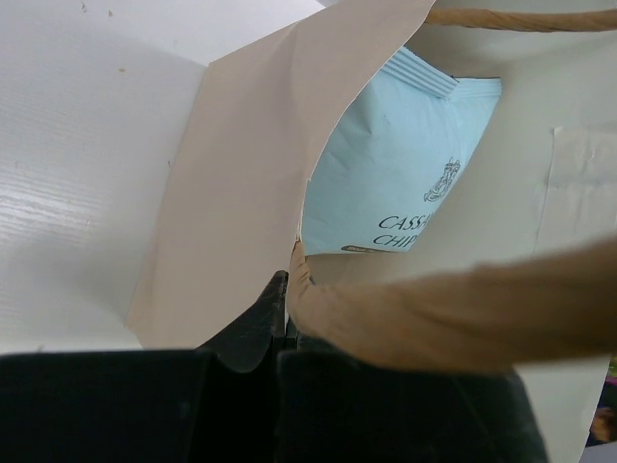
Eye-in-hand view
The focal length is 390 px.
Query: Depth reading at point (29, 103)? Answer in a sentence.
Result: The depth is 30.0 cm.
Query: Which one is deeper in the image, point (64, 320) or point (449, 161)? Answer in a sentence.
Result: I'd go with point (64, 320).
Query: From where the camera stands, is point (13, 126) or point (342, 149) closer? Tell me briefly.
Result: Point (342, 149).
